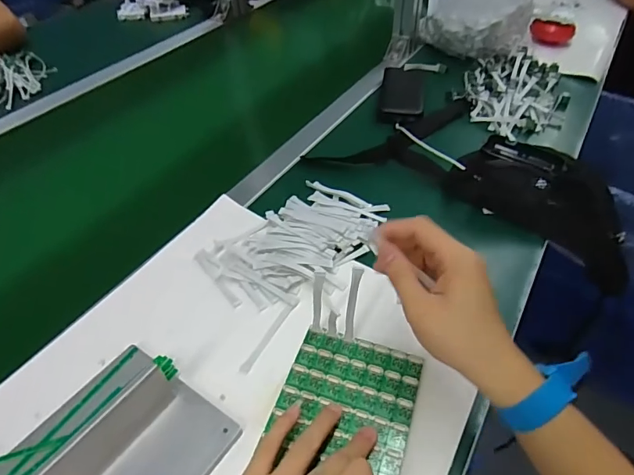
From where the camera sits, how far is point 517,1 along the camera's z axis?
0.854 meters

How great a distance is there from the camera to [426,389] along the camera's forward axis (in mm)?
402

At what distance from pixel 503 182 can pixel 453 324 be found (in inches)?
11.80

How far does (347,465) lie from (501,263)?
0.355 meters

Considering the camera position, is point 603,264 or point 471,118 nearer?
point 603,264

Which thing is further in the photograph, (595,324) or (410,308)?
(595,324)

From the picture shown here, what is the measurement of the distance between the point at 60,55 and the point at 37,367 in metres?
0.788

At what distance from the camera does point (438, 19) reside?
34.10 inches

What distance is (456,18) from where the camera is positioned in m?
0.843

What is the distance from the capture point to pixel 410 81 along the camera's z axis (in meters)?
0.787

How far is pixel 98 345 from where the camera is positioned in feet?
1.431

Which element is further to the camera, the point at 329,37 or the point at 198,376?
the point at 329,37

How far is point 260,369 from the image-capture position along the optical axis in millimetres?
423

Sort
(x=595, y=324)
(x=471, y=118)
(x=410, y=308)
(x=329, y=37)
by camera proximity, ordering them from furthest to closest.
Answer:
1. (x=329, y=37)
2. (x=471, y=118)
3. (x=595, y=324)
4. (x=410, y=308)

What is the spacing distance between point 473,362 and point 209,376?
0.238 m

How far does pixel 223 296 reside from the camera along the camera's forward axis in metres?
0.483

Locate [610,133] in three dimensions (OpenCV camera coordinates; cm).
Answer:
(84.5, -29.8, 125.3)

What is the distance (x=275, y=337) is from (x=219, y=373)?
62 mm

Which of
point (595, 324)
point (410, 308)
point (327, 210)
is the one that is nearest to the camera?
point (410, 308)

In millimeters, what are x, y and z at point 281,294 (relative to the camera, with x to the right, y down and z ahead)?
(-37, 61, 477)

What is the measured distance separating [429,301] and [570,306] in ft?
1.397

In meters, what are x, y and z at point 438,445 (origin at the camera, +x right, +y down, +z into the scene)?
(0.103, 0.177, 0.374)

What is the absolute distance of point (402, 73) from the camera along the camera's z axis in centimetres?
80.7
